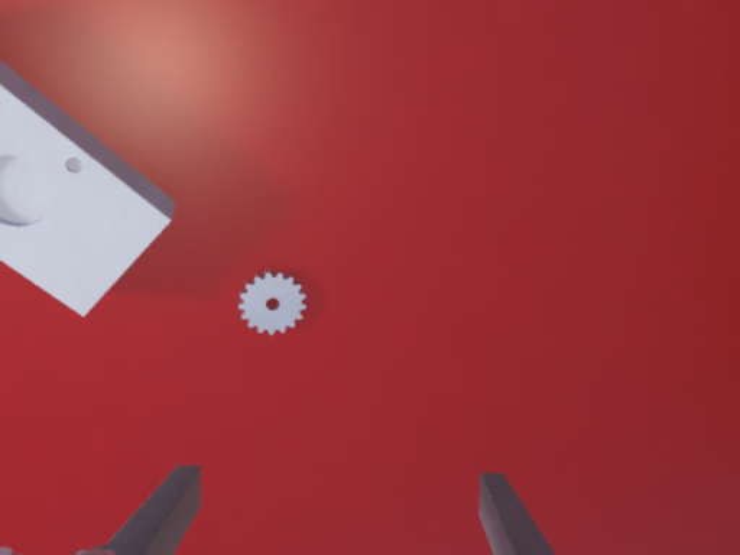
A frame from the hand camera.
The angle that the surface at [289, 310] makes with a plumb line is 90°.
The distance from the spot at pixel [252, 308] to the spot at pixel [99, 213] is 11 centimeters.
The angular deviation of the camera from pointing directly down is 24°.
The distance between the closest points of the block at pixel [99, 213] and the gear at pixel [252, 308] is 6 centimeters.
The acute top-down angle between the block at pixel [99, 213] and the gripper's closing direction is 44°.
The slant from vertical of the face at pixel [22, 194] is 90°.
